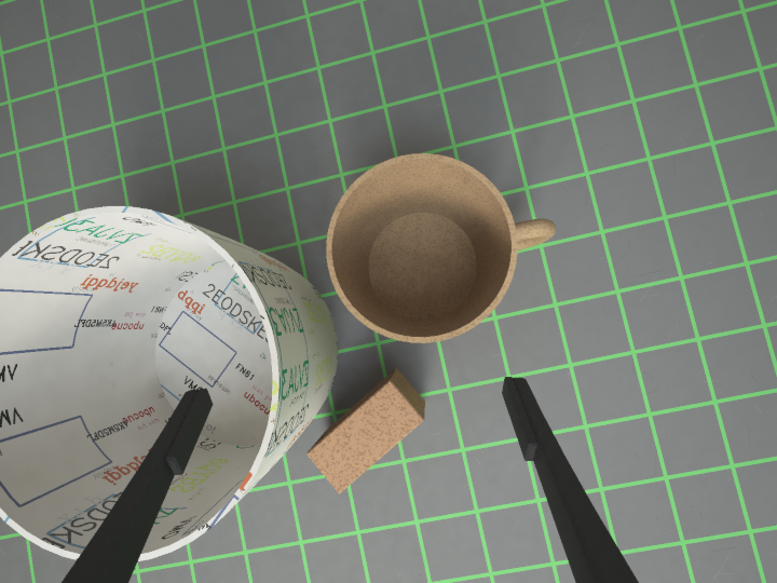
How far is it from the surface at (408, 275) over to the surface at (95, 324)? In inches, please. 8.0 inches
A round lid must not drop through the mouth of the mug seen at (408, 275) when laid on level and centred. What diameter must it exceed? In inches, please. 3.6 inches
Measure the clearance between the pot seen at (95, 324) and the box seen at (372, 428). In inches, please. 0.4 inches
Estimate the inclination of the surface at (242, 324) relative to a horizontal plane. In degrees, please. 0°
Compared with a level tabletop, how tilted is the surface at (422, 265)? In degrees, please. 0°
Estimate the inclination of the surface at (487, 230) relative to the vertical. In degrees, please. 5°
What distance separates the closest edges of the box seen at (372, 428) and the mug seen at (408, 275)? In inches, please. 1.1 inches
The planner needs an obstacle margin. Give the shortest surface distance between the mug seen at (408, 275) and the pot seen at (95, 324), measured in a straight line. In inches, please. 0.9 inches
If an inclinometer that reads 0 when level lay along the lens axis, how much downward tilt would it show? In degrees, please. 84°
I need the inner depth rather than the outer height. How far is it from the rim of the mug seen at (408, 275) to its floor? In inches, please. 3.4 inches
